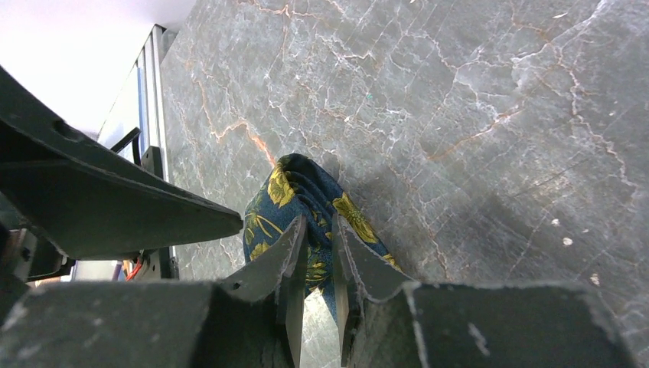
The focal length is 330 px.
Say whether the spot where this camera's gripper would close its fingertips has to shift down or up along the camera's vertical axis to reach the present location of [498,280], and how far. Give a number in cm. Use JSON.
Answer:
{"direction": "down", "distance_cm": 2.0}

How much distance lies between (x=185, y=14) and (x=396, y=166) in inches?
17.79

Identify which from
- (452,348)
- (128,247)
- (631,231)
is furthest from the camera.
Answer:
(128,247)

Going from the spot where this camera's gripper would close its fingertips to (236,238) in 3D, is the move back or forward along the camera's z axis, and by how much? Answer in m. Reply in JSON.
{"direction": "forward", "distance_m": 0.106}

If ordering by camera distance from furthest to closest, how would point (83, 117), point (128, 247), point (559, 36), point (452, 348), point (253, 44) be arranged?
point (83, 117) > point (253, 44) > point (128, 247) > point (559, 36) > point (452, 348)

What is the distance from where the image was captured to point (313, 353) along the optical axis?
0.186 m

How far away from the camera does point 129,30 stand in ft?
1.598

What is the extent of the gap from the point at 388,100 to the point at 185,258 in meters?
0.241

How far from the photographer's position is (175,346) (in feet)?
0.100

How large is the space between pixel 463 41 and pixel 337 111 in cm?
7.8

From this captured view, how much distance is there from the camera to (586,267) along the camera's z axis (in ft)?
0.359

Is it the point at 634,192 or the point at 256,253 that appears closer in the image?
the point at 634,192

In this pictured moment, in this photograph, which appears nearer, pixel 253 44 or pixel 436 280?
pixel 436 280

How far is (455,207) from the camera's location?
143 millimetres

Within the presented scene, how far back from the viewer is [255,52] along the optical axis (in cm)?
27.8

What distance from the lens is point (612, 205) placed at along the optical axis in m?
0.107

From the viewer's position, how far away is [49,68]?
0.496 meters

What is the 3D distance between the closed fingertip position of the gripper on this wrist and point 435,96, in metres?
0.081

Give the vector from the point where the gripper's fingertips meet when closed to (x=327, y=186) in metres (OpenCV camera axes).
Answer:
(0.004, -0.016, 0.025)

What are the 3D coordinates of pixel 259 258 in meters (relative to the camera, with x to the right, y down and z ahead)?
(-0.018, 0.021, 0.094)

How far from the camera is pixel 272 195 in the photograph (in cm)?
16.4

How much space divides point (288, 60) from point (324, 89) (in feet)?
0.169

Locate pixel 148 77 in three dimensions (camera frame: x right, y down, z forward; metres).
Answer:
(-0.251, -0.154, 0.472)

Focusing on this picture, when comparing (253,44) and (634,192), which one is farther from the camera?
(253,44)

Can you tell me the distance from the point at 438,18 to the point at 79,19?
51.0 centimetres

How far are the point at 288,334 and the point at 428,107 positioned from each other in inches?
4.86

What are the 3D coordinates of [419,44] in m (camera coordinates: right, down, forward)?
(0.049, -0.072, 0.168)
